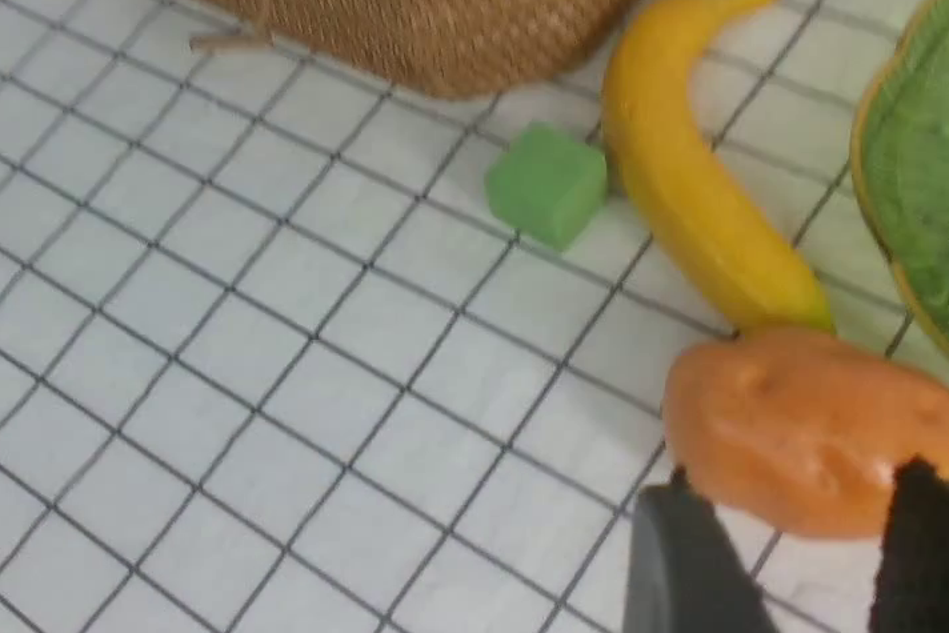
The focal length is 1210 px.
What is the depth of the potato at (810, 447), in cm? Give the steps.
Actual size ≈ 6.2 cm
Edges: (777, 529), (852, 345)
Apparent size = √((852 - 777)² + (529 - 345)²) = 199 px
Depth = focal length · actual size / apparent size = 1210 · 6.2 / 199 = 37.7 cm
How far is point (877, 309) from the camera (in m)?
0.440
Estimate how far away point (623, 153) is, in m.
0.470
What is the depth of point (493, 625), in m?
0.421
